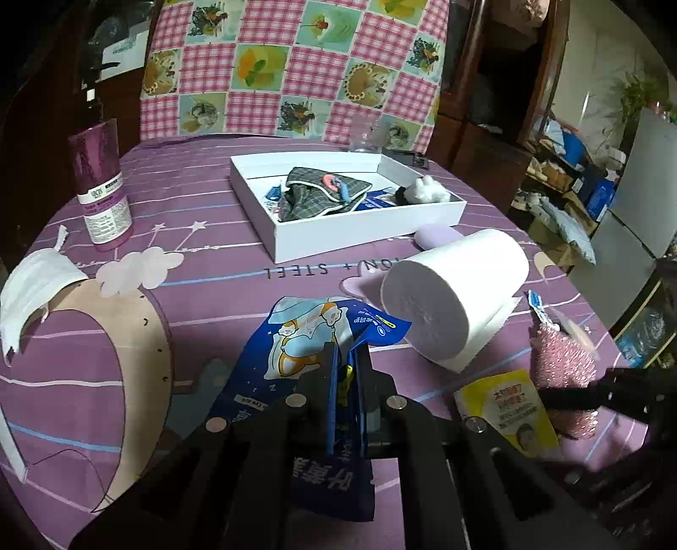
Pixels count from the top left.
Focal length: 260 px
> If I'm looking through this camera, how far away is the surface at <374, 248>, in cm?
25.6 cm
> How far is the surface at <438, 233> from me, looking through this camera, in cm?
27.1 cm
> Depth to the surface at <164, 271>, please. Give it in cm.
18.1 cm
